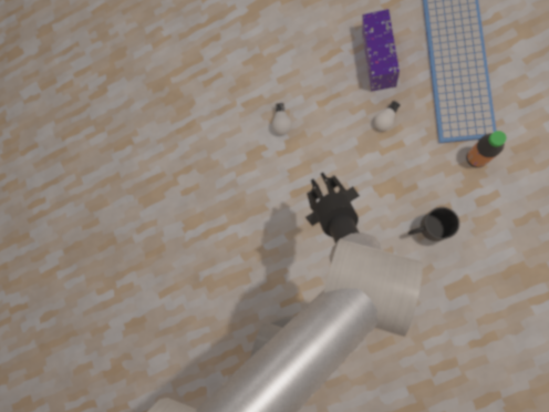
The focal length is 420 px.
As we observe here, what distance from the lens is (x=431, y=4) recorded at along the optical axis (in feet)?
3.509

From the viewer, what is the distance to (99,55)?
1.267 meters

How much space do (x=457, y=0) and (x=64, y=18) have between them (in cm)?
115.7

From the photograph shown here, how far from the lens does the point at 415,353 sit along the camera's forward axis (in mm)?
975

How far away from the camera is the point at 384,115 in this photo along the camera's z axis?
3.356ft

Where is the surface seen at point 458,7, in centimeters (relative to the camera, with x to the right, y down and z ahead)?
(46.5, -50.1, 105.5)

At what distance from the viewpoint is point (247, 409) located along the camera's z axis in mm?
442

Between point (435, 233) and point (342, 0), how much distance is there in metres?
0.669

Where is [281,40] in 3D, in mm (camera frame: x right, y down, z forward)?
(20, -458, 1156)

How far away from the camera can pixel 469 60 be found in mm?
1032

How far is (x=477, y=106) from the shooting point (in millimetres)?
1011

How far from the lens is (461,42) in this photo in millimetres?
1041

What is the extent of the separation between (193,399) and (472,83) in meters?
1.044

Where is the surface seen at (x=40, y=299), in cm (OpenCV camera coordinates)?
(-66.4, 26.5, 118.6)

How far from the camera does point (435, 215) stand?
3.301 feet

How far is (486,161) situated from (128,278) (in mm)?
944
